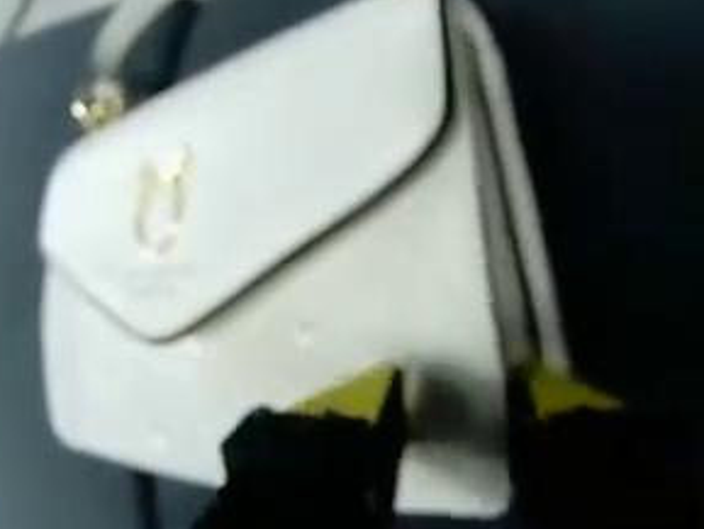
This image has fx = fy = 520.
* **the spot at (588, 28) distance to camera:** 13.7cm.
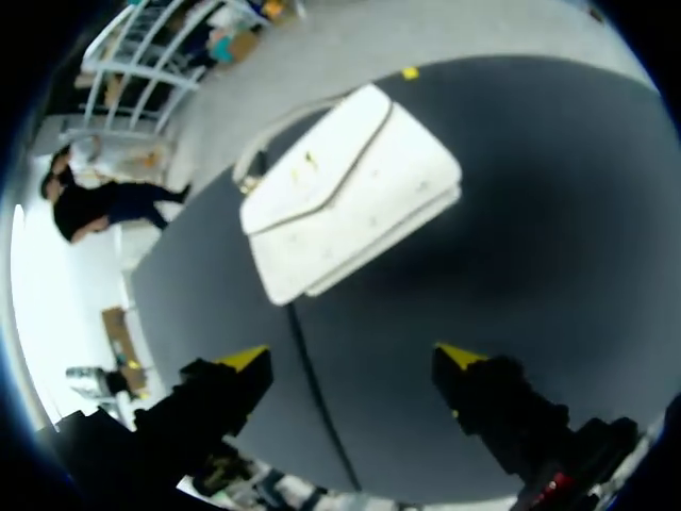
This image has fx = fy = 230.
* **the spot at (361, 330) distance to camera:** 24.1cm.
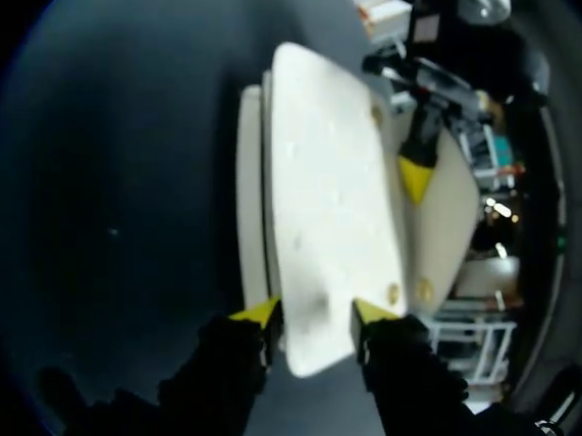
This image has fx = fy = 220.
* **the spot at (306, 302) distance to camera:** 10.8cm.
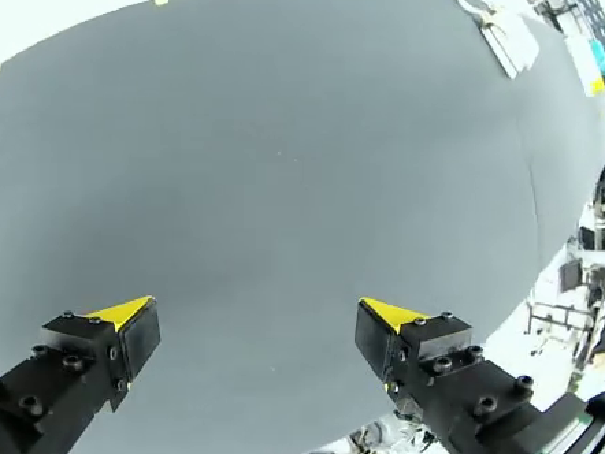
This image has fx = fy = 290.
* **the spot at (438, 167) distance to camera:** 38.6cm.
